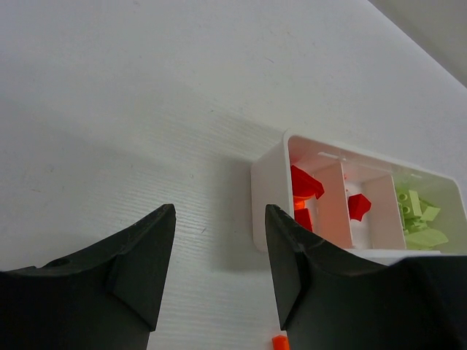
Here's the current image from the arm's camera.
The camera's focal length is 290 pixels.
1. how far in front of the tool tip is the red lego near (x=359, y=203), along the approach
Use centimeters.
9
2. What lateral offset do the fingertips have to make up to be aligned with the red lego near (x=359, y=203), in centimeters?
right 14
